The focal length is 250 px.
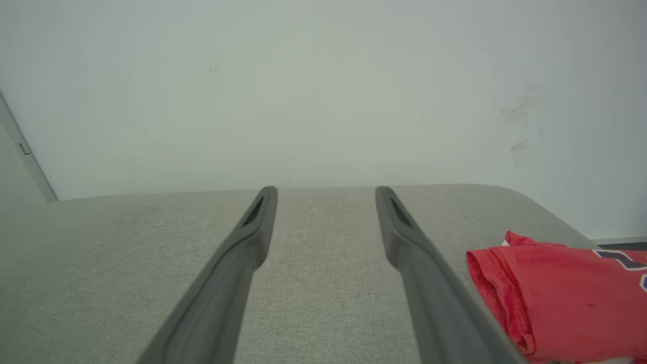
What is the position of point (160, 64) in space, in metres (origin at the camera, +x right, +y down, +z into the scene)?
(-0.401, -0.286, 0.606)

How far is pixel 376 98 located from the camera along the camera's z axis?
593mm

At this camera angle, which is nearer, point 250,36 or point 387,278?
point 387,278

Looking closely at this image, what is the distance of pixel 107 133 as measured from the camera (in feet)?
2.27

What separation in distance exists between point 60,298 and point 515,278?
49.2 cm

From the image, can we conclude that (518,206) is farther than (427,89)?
No

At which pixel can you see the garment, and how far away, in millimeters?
(560, 288), 219 millimeters

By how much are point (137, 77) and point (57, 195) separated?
56.0cm

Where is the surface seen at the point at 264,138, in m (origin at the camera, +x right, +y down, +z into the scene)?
(-0.151, -0.110, 0.655)

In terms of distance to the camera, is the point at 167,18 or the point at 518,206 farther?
the point at 167,18

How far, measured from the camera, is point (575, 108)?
56.5cm

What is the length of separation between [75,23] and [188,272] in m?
0.73

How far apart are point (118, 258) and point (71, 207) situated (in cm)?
33.8

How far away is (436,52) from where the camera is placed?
0.55 m

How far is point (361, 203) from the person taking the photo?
433mm

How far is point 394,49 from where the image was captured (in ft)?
1.80

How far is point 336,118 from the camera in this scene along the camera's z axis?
619 mm

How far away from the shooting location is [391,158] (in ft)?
2.13
